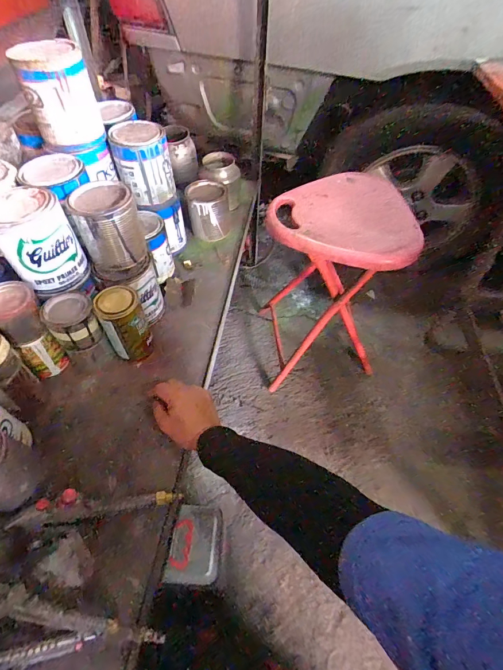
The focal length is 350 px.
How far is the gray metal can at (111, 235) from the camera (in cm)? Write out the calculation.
Opposite edges: (95, 182), (121, 272)
Physical size ≈ 15.7 cm
Size in pixels = √((121 - 95)² + (272 - 182)²) = 94 px
Depth = focal length · physical size / size in pixels = 350 · 15.7 / 94 = 58.5 cm
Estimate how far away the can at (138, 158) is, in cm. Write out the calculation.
Opposite edges: (133, 120), (153, 207)
Physical size ≈ 17.7 cm
Size in pixels = √((153 - 133)² + (207 - 120)²) = 89 px
Depth = focal length · physical size / size in pixels = 350 · 17.7 / 89 = 69.6 cm
